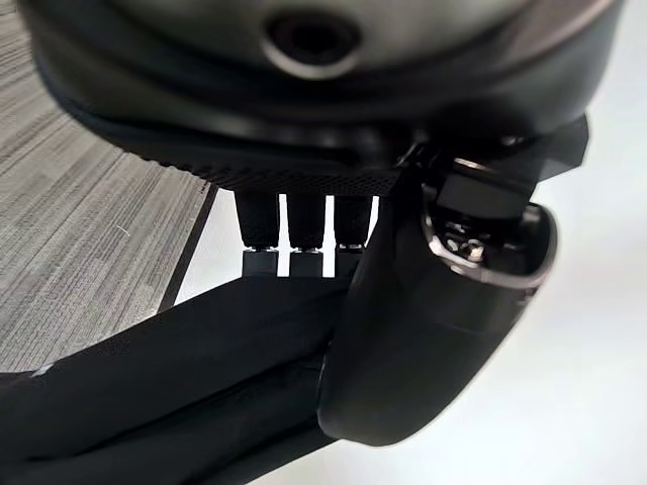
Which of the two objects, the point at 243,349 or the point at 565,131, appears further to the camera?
the point at 243,349

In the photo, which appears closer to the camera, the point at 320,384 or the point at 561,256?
the point at 320,384

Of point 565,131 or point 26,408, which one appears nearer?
point 565,131

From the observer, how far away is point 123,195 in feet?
2.661

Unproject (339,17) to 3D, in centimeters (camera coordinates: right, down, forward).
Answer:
(0.0, -3.1, 4.0)

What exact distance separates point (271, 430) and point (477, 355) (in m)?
0.081

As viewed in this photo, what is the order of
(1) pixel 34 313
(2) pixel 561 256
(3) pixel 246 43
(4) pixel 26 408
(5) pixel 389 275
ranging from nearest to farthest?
(3) pixel 246 43, (5) pixel 389 275, (4) pixel 26 408, (2) pixel 561 256, (1) pixel 34 313

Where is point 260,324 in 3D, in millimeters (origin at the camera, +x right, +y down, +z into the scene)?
(-28, 25, 110)

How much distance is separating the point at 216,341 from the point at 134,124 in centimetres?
7.5

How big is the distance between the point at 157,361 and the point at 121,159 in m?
0.968

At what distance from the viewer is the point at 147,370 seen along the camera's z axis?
10.2cm

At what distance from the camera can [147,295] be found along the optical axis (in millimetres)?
752

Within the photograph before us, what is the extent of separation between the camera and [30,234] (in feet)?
2.053

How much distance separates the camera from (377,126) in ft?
0.178

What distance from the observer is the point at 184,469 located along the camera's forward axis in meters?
0.100

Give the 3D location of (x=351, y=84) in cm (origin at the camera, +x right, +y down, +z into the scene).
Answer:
(0.2, -2.6, 4.8)

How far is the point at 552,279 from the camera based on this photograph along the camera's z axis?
0.280 metres

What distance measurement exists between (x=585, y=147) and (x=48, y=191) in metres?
0.941

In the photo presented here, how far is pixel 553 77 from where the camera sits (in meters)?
0.047

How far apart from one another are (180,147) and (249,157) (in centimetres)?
1.2

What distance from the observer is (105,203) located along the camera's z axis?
76.6 cm

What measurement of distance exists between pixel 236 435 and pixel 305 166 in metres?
0.095

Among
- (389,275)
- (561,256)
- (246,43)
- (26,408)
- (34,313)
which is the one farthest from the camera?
(34,313)
